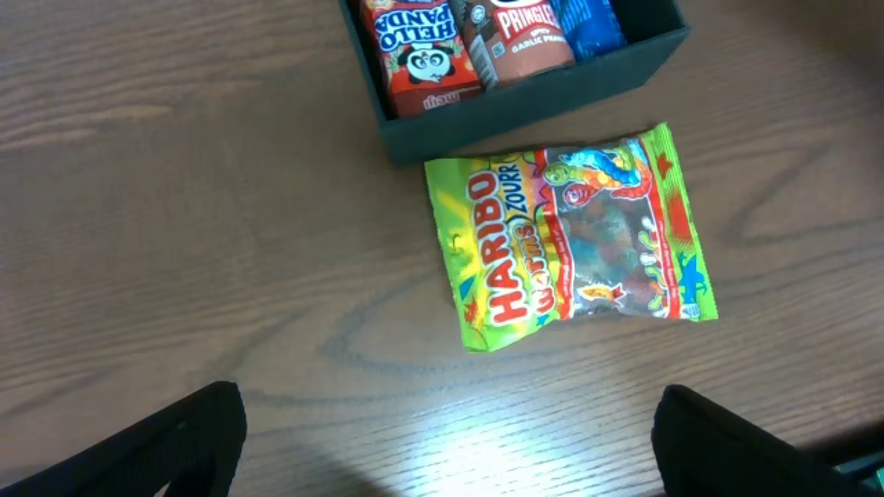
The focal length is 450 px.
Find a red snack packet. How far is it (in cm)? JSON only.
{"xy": [431, 76], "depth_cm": 29.7}
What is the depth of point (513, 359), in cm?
32.4
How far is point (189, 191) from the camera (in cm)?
34.2
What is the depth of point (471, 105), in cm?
27.3
